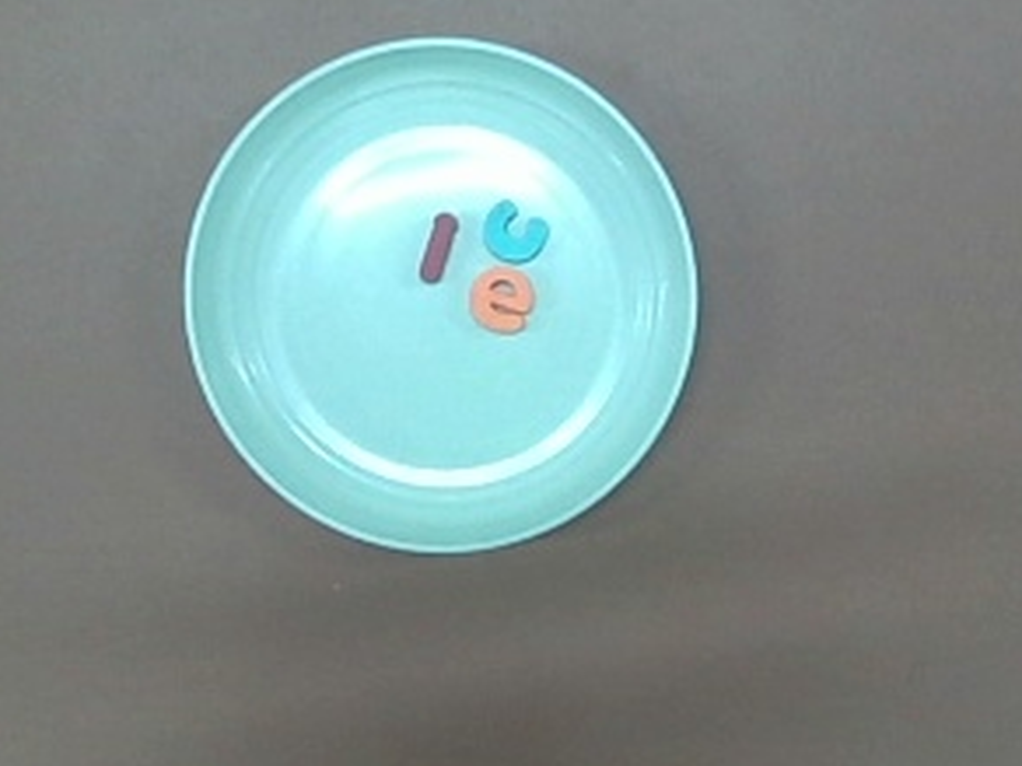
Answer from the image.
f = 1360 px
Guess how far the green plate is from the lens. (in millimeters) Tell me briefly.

Looks like 547 millimetres.

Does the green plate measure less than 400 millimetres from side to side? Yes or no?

Yes.

